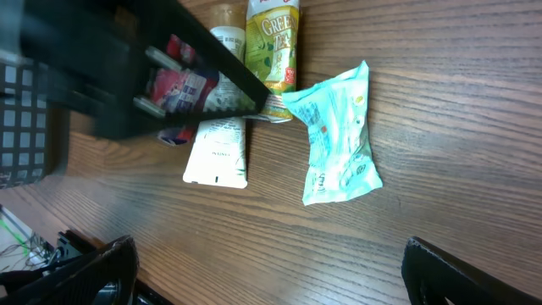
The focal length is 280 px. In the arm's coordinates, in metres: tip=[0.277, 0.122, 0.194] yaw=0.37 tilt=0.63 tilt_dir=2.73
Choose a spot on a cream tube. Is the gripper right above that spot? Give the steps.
Cream tube: at (217, 166)
Spot straight below the gripper: (360, 187)
Gap right in the image ≈ -0.164 m
Gap up in the image ≈ 0.015 m
Image right, in the arm's axes = (cos(yaw), sin(yaw)) = (cos(0.37), sin(0.37)) = (0.932, 0.362)
Image up, in the arm's axes = (-sin(yaw), cos(yaw)) = (-0.362, 0.932)
Move = gap right · image right + gap up · image up = -0.164 · (0.932, 0.362) + 0.015 · (-0.362, 0.932) = (-0.158, -0.045) m
Goal = tip + move = (0.277, 0.122) + (-0.158, -0.045) = (0.119, 0.077) m
Length of the move = √((-0.158)² + (-0.045)²) = 0.164 m
Lined up (within 0.02 m)? 0.164 ≥ 0.02, so no
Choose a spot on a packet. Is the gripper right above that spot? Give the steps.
Packet: at (328, 105)
Spot straight below the gripper: (360, 187)
Gap right in the image ≈ -0.026 m
Gap up in the image ≈ 0.077 m
Image right, in the arm's axes = (cos(yaw), sin(yaw)) = (cos(0.37), sin(0.37)) = (0.932, 0.362)
Image up, in the arm's axes = (-sin(yaw), cos(yaw)) = (-0.362, 0.932)
Move = gap right · image right + gap up · image up = -0.026 · (0.932, 0.362) + 0.077 · (-0.362, 0.932) = (-0.052, 0.062) m
Goal = tip + move = (0.277, 0.122) + (-0.052, 0.062) = (0.225, 0.184) m
Length of the move = √((-0.052)² + 0.062²) = 0.081 m
Lined up (within 0.02 m)? 0.081 ≥ 0.02, so no
